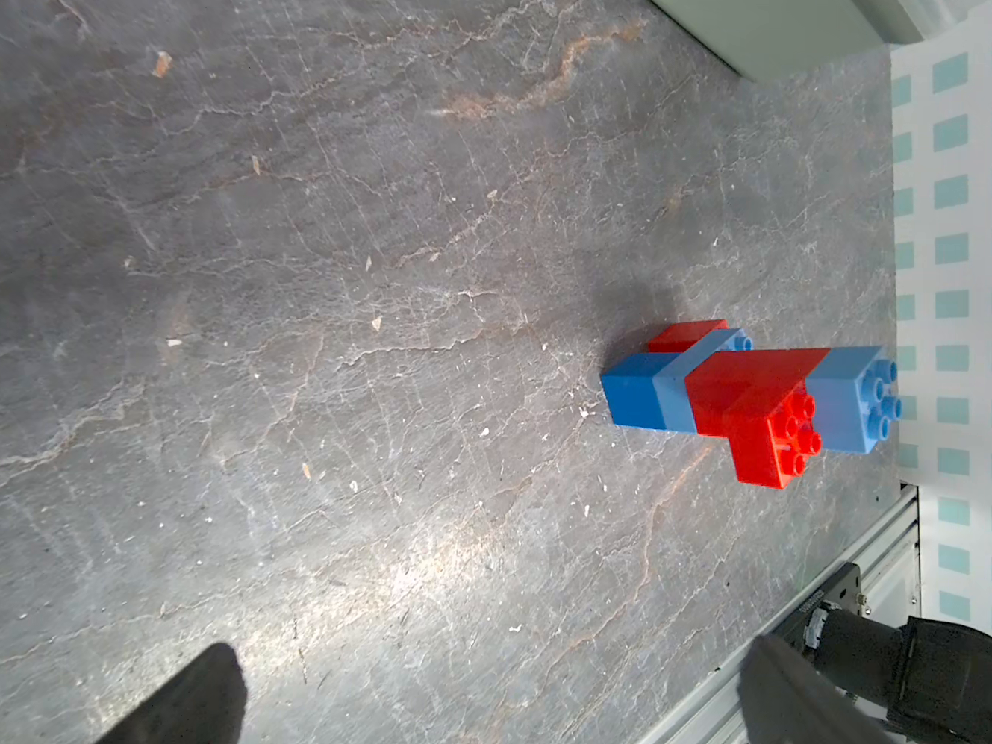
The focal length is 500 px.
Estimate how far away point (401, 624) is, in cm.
23.0
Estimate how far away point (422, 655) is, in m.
0.237
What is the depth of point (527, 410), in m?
0.269
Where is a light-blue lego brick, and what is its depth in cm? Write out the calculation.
Location: (852, 378)
Edge pixels: (848, 347), (859, 454)
Size in the image = sqrt((859 - 848)^2 + (454 - 347)^2) = 108 px
Actual size ≈ 4.4 cm
Depth = focal length * actual size / size in the image = 500 * 4.4 / 108 = 20.4 cm
